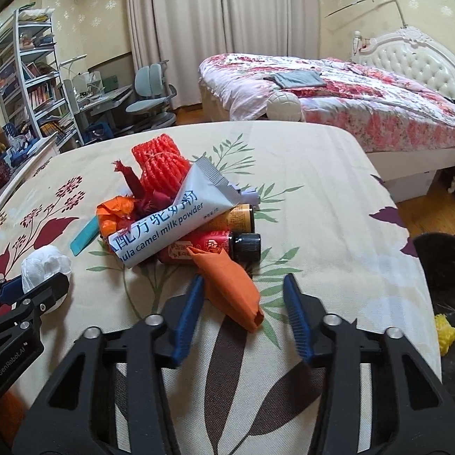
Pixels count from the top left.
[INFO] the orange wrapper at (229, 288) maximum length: 61 mm
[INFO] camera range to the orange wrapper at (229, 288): 108 mm
